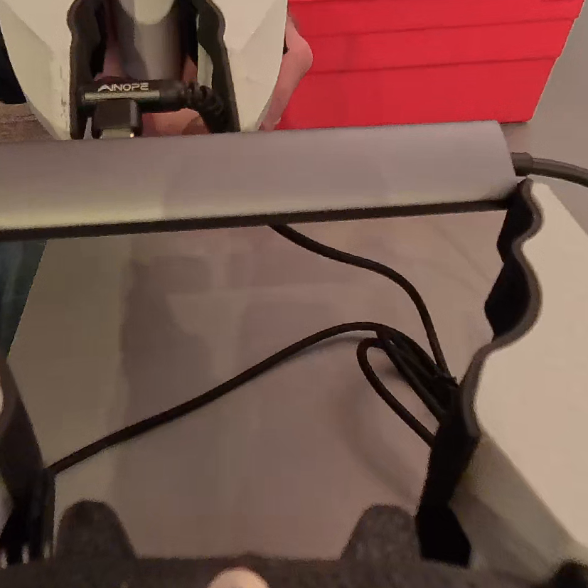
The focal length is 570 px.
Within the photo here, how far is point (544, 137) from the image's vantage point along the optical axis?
402mm

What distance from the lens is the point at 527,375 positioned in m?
0.083

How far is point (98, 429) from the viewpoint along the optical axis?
0.245m

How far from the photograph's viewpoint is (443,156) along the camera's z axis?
0.130 meters

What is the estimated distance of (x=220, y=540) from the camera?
0.217m

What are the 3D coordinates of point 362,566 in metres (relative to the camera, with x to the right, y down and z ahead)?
(0.006, 0.024, 0.058)

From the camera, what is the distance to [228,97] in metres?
0.135

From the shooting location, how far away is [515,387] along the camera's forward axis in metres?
0.081

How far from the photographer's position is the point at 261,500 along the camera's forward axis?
0.748 ft

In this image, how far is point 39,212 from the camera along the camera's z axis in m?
0.112
